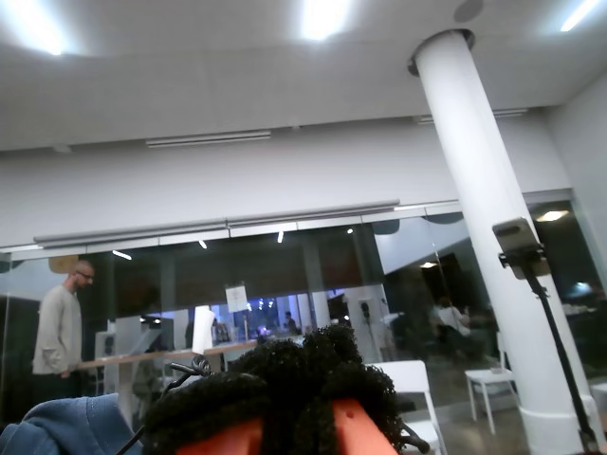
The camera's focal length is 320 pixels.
Ranking the surface at (524, 227) and the surface at (443, 27) by depth, the farther comes out as the surface at (443, 27).
The real-world distance between the surface at (524, 227) and the surface at (375, 176) is approximately 2.55 meters.
The surface at (257, 309) sits 3.19 meters from the camera.
From where the picture was taken, the surface at (380, 171) is about 3.23 meters away.
The surface at (496, 60) sits 2.57 meters from the camera.
By my estimate, the surface at (375, 176) is 3.22 meters from the camera.
In this image, the depth of the surface at (244, 175) is roughly 3.13 meters.
